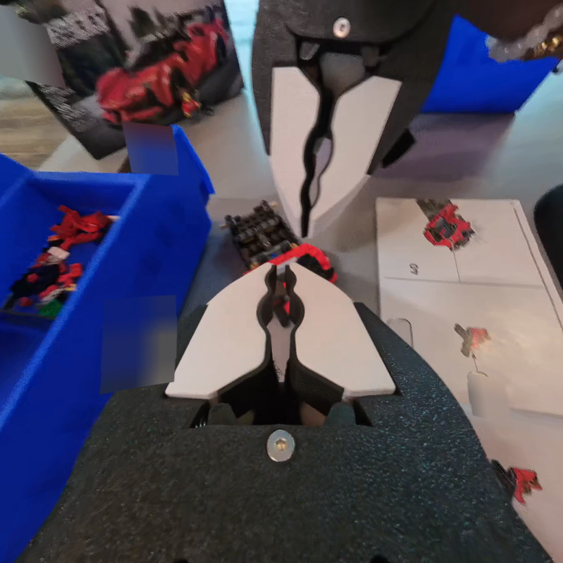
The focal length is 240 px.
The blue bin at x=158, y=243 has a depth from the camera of 16.2 cm.
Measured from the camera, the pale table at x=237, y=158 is 31.3 cm away.
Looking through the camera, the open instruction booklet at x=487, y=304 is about 18.1 cm away.
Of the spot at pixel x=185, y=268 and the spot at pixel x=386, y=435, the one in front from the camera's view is the spot at pixel x=386, y=435.
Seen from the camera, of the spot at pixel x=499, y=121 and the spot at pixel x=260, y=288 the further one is the spot at pixel x=499, y=121.
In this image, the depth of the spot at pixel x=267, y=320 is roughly 10.6 cm.
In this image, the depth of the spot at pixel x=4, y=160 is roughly 22.6 cm.
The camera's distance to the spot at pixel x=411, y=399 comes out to 6.2 cm.
